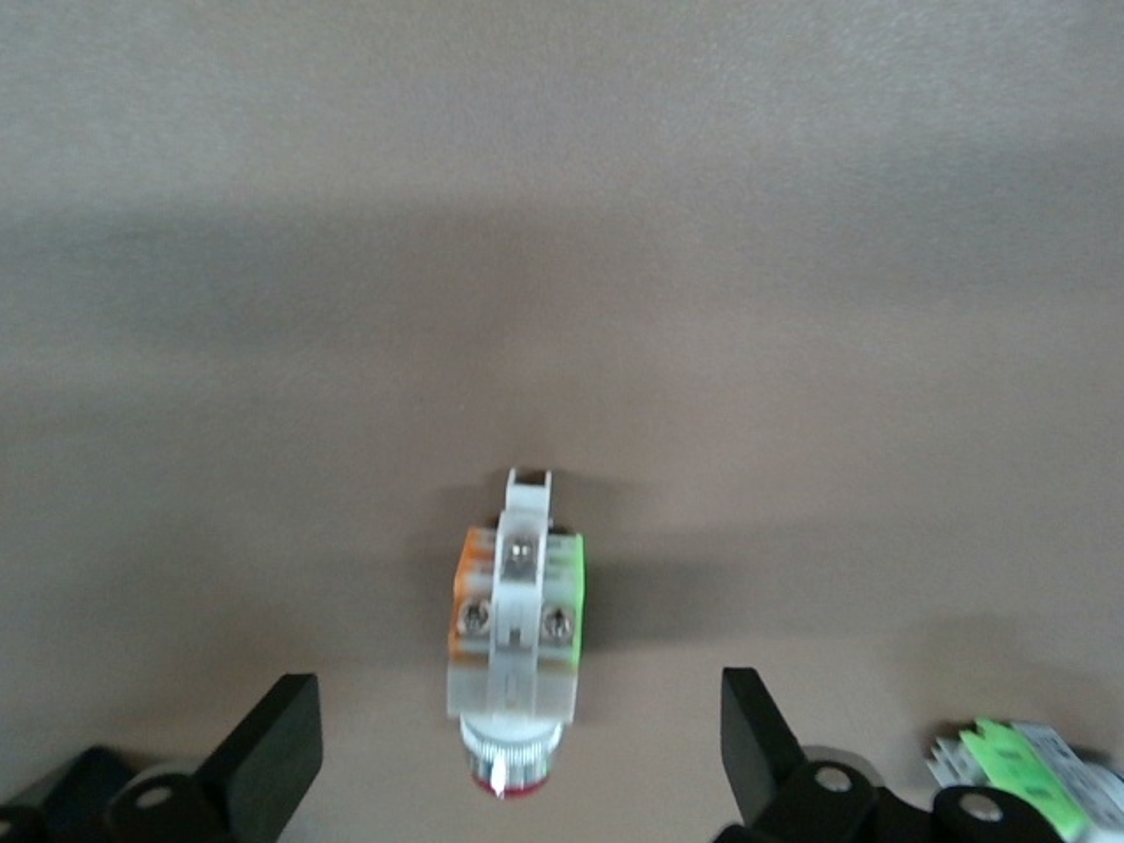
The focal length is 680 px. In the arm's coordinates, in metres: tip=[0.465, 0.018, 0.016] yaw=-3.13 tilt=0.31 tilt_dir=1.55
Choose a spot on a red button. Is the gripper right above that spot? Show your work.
Red button: pixel (515, 640)
Where the gripper would land: (524, 686)
Offset right in the picture ≈ 0.000 m
Offset up in the picture ≈ 0.021 m
Picture right, in the arm's axes = (cos(yaw), sin(yaw)) = (cos(-3.13), sin(-3.13)) = (-1.000, -0.012)
Picture up, in the arm's axes = (-sin(yaw), cos(yaw)) = (0.012, -1.000)
Move = offset right × picture right + offset up × picture up = 0.000 × (-1.000, -0.012) + 0.021 × (0.012, -1.000) = (0.000, -0.021) m
Target = tip + move = (0.465, 0.018) + (0.000, -0.021) = (0.465, -0.003) m
Distance to move = √(0.000² + (-0.021)²) = 0.021 m
Lined up (within 0.02 m)? 0.021 ≥ 0.02, so no
